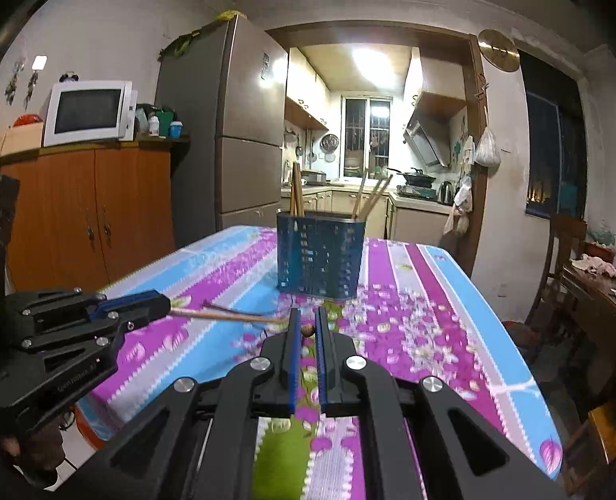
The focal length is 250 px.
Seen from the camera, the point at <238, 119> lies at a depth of 1.0 metres.
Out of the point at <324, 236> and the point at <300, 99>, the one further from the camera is the point at <300, 99>.
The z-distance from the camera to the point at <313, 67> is 2.4 metres.
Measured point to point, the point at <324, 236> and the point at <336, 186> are 3.1 metres apart.
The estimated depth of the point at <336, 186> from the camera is 3.4 metres.
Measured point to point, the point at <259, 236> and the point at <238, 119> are 0.6 metres apart.
